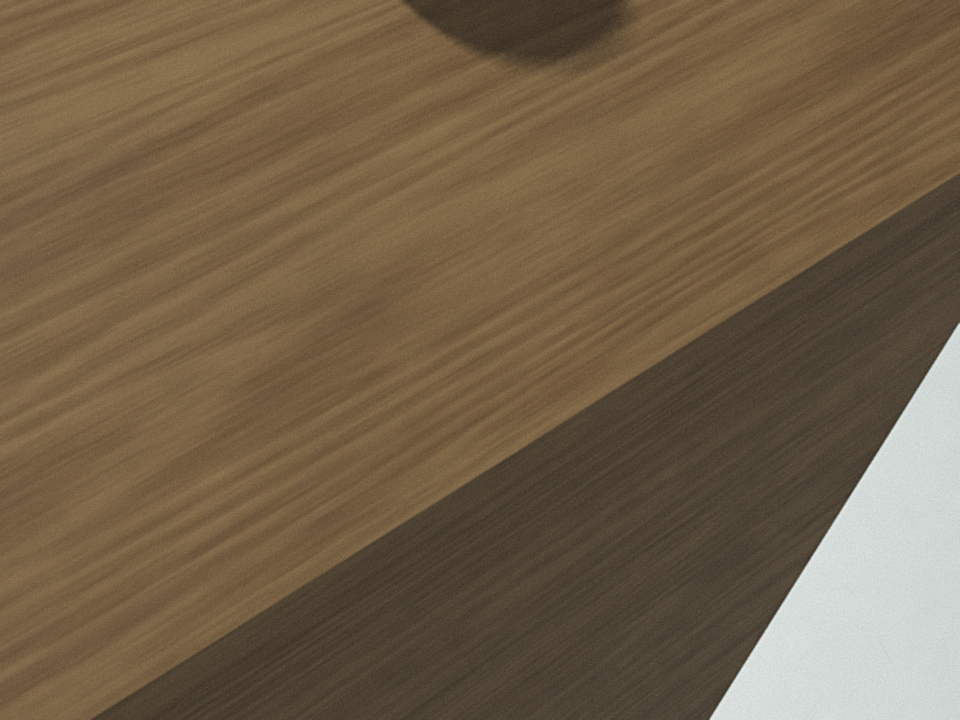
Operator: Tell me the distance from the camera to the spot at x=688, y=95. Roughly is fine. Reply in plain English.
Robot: The depth is 21 inches.
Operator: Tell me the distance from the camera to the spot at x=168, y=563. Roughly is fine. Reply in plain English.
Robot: The depth is 16 inches.
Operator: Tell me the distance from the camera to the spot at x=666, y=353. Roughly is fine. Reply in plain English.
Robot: The depth is 18 inches.
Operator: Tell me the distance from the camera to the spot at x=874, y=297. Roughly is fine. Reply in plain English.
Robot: The depth is 22 inches.
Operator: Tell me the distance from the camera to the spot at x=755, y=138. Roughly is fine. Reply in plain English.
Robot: The depth is 20 inches.
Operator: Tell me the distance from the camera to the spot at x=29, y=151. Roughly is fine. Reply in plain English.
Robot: The depth is 18 inches.
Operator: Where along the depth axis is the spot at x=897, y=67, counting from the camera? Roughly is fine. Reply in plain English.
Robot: Close to 22 inches.
